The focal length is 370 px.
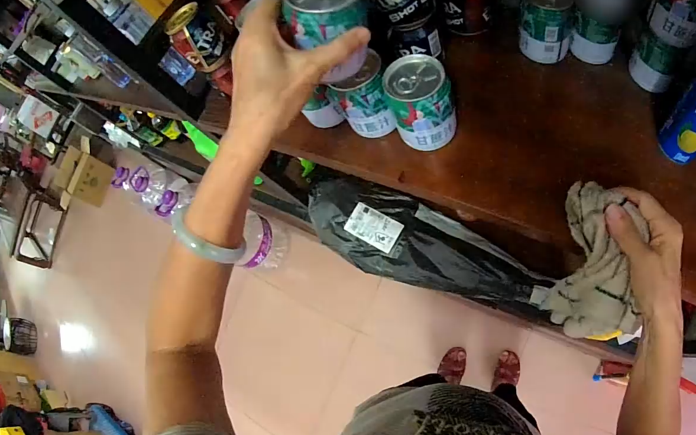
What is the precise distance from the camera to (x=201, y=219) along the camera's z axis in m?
0.252

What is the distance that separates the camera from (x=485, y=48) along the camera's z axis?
41.6 cm

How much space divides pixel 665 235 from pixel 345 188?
29.66 inches

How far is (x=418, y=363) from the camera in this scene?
47.65 inches

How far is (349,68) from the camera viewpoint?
30.1 centimetres

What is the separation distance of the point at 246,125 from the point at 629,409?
43.6 centimetres

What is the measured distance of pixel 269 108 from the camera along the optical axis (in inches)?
9.16

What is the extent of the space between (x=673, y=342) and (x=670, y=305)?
38 millimetres

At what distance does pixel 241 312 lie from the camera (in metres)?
1.557

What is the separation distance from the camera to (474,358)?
117.2cm

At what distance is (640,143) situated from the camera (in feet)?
1.050

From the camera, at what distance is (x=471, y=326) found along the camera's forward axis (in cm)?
122.6

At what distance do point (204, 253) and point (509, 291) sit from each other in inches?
25.84

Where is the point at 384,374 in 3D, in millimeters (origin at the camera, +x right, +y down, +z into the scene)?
(119, 567, 1227)

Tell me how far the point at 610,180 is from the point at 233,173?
1.257 feet

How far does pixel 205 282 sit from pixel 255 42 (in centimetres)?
18.2

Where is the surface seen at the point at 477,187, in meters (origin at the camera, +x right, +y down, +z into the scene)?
(0.143, -0.035, 0.388)

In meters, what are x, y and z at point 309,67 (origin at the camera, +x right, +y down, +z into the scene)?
(-0.030, -0.104, 0.238)
